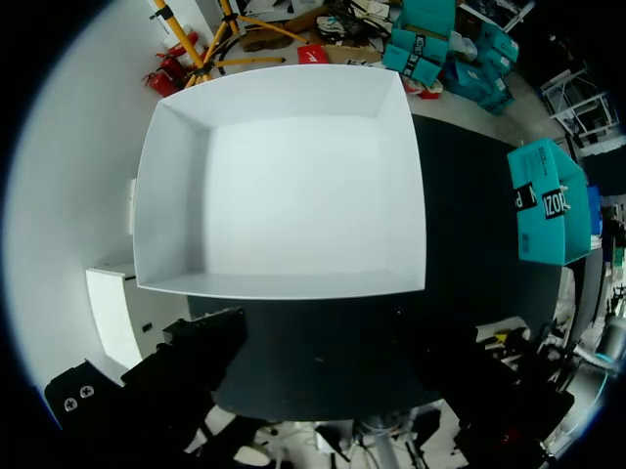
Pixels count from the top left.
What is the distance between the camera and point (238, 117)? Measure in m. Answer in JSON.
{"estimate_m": 0.322}
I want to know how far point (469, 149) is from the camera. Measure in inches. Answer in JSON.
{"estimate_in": 13.6}
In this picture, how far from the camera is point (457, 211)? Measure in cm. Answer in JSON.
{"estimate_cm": 34.6}
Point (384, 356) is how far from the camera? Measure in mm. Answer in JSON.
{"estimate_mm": 348}
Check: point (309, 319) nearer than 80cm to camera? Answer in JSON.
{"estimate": true}
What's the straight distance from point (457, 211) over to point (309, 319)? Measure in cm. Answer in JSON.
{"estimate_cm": 35.4}
